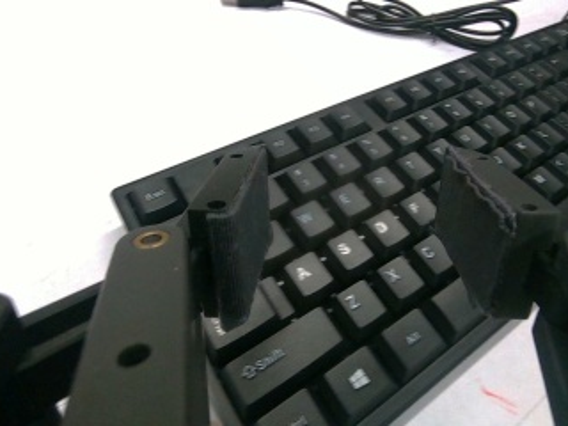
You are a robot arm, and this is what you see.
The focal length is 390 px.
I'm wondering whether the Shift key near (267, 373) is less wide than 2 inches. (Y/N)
Y.
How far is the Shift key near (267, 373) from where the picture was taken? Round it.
12 centimeters.
